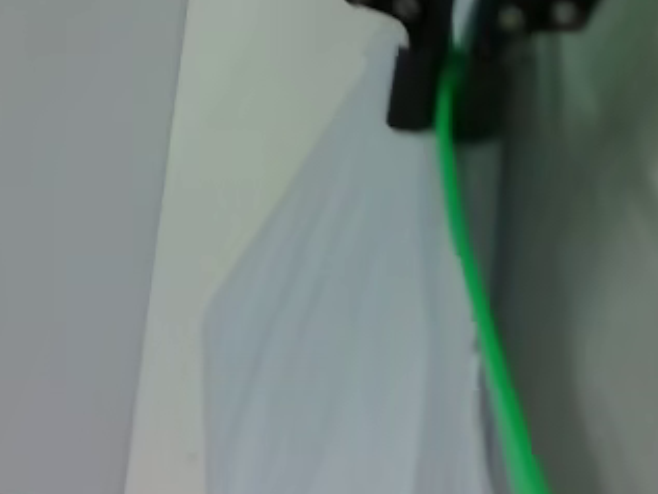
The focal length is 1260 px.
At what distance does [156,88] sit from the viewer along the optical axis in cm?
71.8

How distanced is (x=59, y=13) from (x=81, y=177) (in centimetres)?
11.8

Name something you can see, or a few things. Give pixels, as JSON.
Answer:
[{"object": "zipper", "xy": [490, 343]}]

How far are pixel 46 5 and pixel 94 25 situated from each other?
3.0 cm

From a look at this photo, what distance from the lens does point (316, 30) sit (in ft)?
1.708

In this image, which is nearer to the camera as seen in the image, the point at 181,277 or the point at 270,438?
the point at 270,438

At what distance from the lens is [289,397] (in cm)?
41.6

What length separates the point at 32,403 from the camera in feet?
1.850

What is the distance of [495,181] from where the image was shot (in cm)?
33.1

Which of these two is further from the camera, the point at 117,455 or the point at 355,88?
the point at 117,455

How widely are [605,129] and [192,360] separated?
0.922 feet

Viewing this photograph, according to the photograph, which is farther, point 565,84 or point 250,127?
point 250,127

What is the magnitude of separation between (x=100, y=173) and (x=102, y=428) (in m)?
0.149

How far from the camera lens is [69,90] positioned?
68.2cm

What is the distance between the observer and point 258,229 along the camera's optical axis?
50.8 cm

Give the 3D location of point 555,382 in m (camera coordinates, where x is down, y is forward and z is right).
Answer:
(0.029, 0.281, 0.048)

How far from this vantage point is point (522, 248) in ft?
1.015

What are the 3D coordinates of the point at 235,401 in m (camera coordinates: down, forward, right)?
(0.057, 0.467, -0.034)
